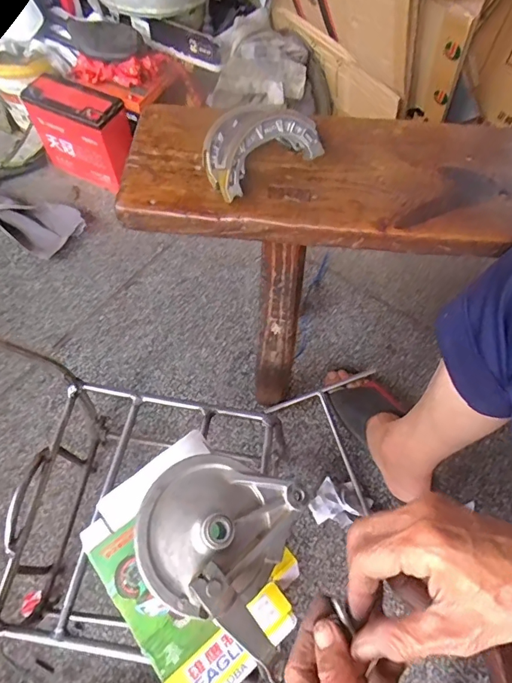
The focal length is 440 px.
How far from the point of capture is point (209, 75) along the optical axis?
0.889m

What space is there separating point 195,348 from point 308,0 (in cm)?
64.0

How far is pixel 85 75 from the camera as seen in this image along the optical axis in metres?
0.860

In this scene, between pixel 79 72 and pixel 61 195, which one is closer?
pixel 79 72

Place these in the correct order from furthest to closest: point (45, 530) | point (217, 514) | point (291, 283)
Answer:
point (45, 530) → point (291, 283) → point (217, 514)

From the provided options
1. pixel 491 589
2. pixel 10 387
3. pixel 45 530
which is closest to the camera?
pixel 491 589

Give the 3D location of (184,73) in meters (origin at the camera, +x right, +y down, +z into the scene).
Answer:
(-0.149, -0.560, 0.917)

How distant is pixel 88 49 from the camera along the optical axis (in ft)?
2.826

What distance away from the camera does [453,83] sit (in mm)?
681

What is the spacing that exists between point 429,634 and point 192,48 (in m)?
1.000

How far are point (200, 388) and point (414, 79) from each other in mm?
614

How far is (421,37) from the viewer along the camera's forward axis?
25.63 inches

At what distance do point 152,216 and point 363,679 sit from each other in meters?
0.377

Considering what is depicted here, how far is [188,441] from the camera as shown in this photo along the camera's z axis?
46.6cm

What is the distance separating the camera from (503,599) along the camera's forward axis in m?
0.230

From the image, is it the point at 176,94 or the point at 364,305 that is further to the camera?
the point at 176,94

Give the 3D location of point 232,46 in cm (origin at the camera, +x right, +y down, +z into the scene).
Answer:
(-4.6, -57.2, 85.4)

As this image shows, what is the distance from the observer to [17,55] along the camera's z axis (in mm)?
910

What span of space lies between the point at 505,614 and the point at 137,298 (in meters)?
0.726

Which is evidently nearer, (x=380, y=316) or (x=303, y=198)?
(x=303, y=198)

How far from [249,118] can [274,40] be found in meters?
0.590

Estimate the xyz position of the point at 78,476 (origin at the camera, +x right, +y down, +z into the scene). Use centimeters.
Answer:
(-26.7, 20.3, 66.0)

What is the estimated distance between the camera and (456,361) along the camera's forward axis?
40.8cm
